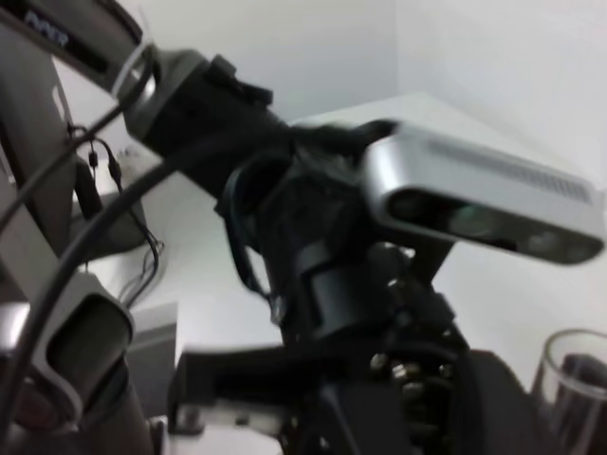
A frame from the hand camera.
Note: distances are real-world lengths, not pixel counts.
The distance from point (395, 63) to point (86, 386) is 130cm.
Of point (303, 25) and point (27, 116), the more distant from the viewpoint is point (303, 25).
Between point (123, 369) and point (395, 63), the one that comes first in depth is point (123, 369).
Point (174, 244) has a depth from the camera of 86cm.
